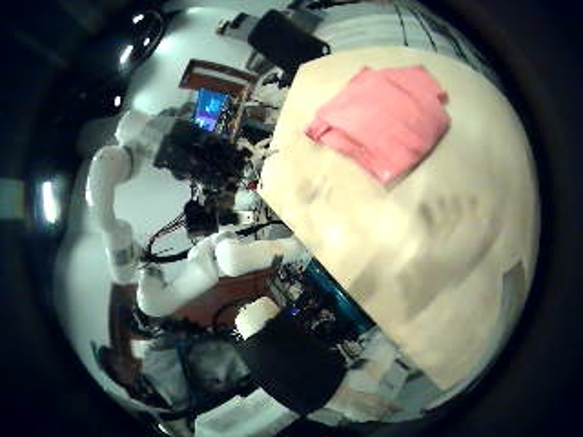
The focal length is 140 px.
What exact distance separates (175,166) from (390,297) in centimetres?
50.1

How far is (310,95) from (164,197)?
7.045ft

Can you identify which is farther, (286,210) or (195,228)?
(286,210)

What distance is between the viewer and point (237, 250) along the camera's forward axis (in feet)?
1.22

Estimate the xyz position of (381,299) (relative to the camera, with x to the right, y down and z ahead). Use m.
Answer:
(0.231, 0.206, 0.257)

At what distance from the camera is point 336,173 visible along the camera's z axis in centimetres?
37.7

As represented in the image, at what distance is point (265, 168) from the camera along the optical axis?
0.73 meters

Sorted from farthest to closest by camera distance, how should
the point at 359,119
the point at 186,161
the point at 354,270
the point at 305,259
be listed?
1. the point at 305,259
2. the point at 354,270
3. the point at 359,119
4. the point at 186,161

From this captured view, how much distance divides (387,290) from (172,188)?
7.843 feet

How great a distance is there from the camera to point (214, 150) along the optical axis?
19.5 cm

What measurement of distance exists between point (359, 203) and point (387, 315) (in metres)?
0.30

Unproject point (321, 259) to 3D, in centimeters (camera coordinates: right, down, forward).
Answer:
(11.1, 14.2, 41.8)

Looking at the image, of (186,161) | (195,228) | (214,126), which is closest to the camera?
(186,161)

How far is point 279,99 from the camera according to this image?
192.2cm

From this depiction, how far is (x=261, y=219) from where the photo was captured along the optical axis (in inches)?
89.84

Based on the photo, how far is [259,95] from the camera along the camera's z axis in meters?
2.63

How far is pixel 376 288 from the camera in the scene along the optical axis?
0.896 ft

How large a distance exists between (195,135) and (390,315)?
0.55m

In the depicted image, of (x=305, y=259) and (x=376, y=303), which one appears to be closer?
(x=376, y=303)

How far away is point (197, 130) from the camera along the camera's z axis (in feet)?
0.58

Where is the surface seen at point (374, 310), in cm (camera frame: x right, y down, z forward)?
(22.4, 24.4, 26.6)

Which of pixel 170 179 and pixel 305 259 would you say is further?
pixel 170 179

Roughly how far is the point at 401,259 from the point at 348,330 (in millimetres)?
325
